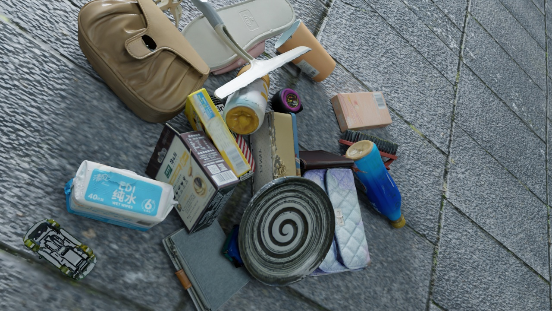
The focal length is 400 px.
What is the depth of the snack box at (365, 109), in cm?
92.0
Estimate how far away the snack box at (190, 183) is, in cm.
57.9
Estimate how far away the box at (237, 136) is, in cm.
68.0
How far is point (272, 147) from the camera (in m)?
0.672
